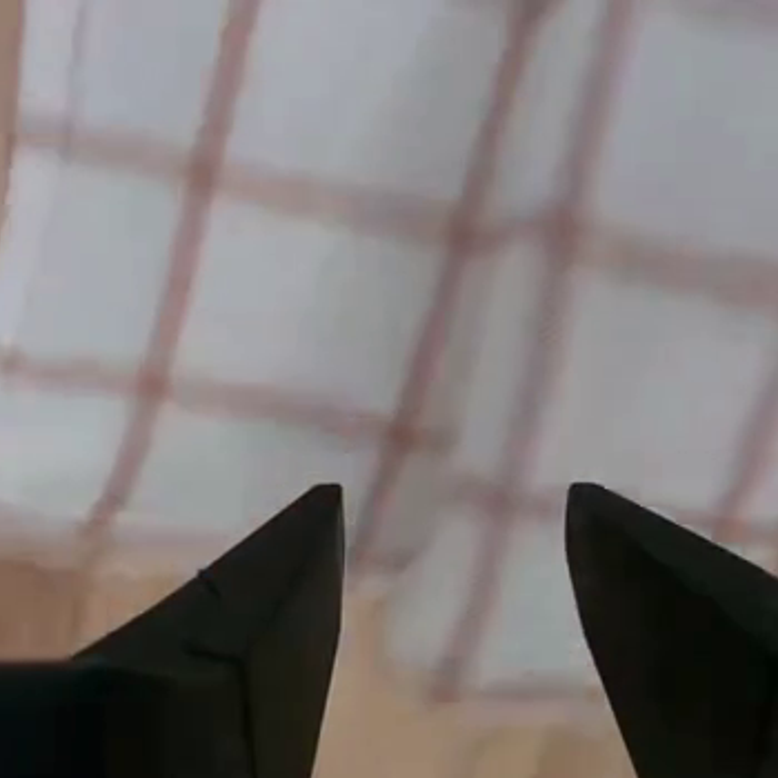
Straight-line range from the fingertips to the cloth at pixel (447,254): 0.101 m.
